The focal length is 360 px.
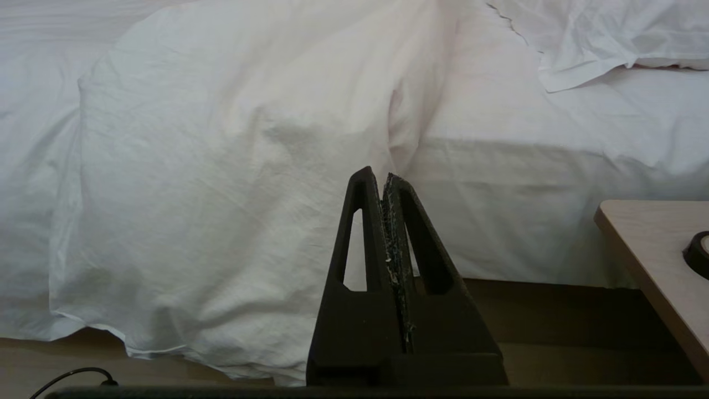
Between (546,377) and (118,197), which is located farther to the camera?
(546,377)

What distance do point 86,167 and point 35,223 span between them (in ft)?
0.68

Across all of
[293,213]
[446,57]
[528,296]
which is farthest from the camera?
[528,296]

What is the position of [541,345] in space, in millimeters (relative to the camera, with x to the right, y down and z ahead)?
(410, 319, 786)

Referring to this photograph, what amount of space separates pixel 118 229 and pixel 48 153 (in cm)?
20.8

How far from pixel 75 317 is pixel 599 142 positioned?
74.8cm

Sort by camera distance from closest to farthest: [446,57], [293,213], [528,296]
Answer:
[293,213] → [446,57] → [528,296]

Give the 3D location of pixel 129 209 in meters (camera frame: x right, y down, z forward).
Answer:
(-0.247, 0.009, 0.391)

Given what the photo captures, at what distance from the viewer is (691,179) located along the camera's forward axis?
1.324 feet

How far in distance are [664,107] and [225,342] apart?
619mm

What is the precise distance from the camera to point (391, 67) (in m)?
0.40

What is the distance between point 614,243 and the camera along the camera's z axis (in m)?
0.37

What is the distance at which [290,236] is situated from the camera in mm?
394

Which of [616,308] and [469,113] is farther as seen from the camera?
[616,308]

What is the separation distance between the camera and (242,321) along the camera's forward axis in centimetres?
43.2

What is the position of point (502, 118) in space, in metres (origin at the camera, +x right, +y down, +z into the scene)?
(0.178, -0.099, 0.433)

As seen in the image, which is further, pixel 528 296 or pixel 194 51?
pixel 528 296

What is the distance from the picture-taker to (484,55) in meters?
0.56

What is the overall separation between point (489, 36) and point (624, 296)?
54.2cm

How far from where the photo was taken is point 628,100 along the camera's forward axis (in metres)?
0.44

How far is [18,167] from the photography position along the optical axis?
49.3 cm

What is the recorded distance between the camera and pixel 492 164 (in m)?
0.43

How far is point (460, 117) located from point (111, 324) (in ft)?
1.82
